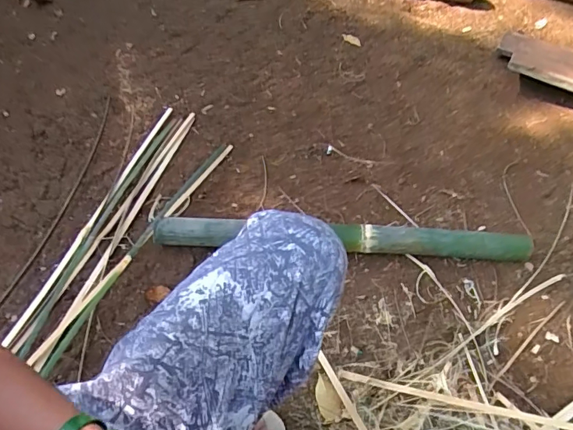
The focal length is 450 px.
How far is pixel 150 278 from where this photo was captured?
0.87 metres

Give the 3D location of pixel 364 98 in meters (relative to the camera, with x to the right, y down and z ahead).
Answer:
(0.212, -0.315, 1.218)

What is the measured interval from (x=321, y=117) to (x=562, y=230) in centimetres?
61.8

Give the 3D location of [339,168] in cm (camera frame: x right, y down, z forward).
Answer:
(12.7, -11.0, 107.6)

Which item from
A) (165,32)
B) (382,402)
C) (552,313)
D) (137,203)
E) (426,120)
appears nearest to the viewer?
(382,402)

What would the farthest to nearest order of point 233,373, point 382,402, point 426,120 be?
point 426,120
point 382,402
point 233,373

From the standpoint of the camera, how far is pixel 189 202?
987mm

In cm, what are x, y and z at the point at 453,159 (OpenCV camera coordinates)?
(41.3, -13.7, 111.2)

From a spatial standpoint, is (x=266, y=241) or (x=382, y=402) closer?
(x=266, y=241)

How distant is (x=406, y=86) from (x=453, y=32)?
381 millimetres

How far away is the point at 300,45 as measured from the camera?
4.424ft

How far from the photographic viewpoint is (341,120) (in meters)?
1.18

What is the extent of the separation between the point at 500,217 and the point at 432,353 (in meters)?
0.37

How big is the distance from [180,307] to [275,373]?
0.11 metres

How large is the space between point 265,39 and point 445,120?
58.5 centimetres

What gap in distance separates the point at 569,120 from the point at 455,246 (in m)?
0.62

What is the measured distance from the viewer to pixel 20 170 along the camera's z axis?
1055 mm

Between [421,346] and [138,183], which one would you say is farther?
[138,183]

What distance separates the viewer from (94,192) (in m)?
1.01

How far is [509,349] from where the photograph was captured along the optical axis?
0.83m

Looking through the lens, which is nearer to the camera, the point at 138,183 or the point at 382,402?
the point at 382,402

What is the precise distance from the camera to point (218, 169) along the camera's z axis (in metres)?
1.03

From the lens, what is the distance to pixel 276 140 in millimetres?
1106
